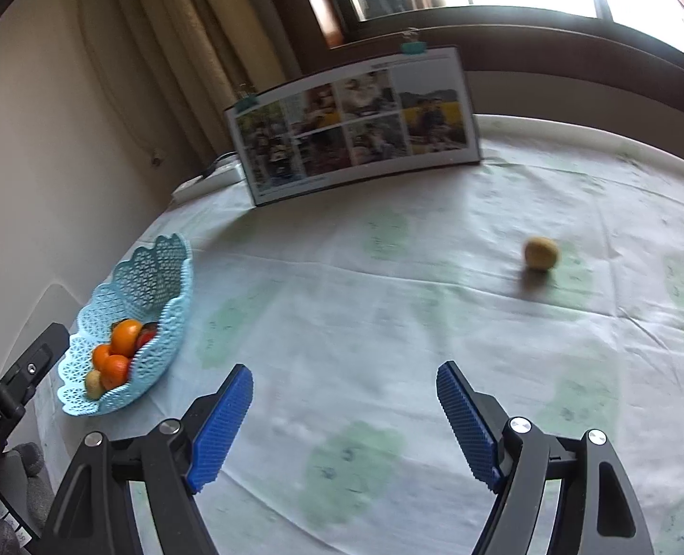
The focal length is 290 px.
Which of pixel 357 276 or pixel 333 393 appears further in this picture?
pixel 357 276

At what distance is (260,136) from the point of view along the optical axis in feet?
1.070

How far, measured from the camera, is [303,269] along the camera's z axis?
250 millimetres

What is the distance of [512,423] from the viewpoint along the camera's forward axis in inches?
2.59

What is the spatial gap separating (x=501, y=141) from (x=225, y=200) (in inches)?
16.57

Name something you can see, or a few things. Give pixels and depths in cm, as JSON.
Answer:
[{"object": "tan fruit", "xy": [541, 254], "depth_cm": 16.3}, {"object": "basket", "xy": [129, 327], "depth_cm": 22.6}, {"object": "photo board", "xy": [357, 123], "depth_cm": 29.9}]

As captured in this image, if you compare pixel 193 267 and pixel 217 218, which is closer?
pixel 193 267

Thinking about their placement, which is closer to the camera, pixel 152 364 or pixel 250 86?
pixel 152 364

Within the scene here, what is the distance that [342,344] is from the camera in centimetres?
18.6

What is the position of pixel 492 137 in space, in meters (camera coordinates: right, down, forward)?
(0.197, -0.187, 0.318)

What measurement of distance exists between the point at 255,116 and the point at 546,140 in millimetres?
372

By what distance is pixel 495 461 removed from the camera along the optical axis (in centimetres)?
5.8

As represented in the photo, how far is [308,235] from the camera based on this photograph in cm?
28.7

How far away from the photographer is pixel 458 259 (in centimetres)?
20.4

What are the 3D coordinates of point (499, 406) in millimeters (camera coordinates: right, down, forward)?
(50, 41, 76)

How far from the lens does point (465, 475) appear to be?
108mm

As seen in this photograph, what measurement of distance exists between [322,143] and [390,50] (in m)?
0.472

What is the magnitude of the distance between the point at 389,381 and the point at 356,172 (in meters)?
0.250
